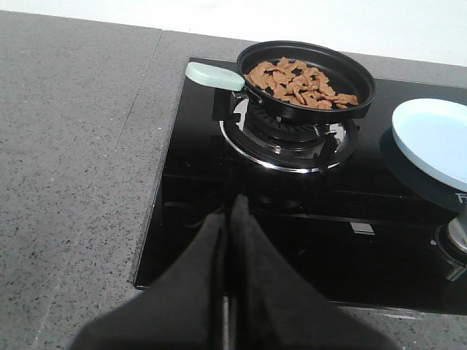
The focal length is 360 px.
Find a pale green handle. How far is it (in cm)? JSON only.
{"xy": [205, 74], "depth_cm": 32.3}
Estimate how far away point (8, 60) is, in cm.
52.6
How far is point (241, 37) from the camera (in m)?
0.678
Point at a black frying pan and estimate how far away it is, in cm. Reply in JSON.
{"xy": [349, 76], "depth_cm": 45.6}
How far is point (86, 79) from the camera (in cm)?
51.5
